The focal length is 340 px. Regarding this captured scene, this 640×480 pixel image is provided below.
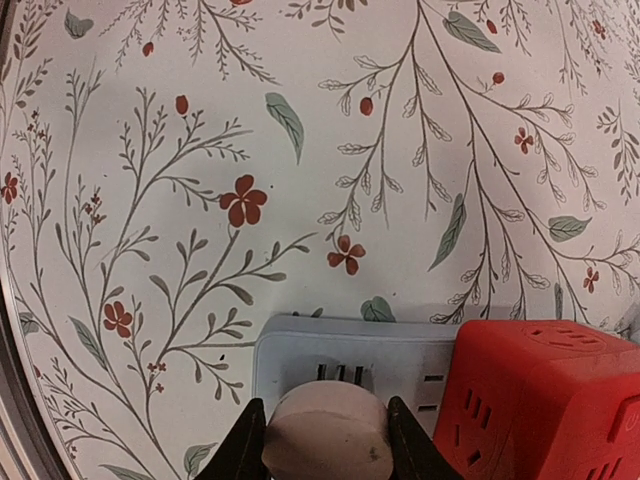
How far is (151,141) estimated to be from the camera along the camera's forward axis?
128mm

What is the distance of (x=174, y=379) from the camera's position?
13.2cm

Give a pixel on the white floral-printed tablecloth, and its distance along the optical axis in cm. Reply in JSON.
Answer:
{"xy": [200, 150], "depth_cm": 13.0}

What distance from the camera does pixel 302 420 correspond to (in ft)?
0.237

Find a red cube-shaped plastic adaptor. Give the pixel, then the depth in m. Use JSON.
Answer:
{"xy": [545, 395], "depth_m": 0.061}

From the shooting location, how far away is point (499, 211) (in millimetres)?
141

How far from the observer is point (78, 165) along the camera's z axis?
125 mm

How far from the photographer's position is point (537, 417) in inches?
2.40

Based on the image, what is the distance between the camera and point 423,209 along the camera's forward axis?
0.452 feet

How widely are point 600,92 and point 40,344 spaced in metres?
0.342

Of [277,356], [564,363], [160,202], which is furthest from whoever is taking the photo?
[160,202]

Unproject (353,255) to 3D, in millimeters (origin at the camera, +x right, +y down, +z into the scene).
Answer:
(13, 7, 136)

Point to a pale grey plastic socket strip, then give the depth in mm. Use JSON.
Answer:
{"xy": [300, 350], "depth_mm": 109}

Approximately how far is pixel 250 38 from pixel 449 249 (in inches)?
4.97

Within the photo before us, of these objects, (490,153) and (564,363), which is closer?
(564,363)

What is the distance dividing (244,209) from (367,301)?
0.062 metres

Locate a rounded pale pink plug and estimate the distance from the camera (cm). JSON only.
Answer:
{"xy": [327, 425], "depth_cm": 7.2}

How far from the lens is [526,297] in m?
0.143

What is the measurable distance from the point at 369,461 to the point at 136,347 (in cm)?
11.1

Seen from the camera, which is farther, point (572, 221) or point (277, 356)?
point (572, 221)

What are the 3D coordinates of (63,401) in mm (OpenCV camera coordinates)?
(-134, 85, 127)
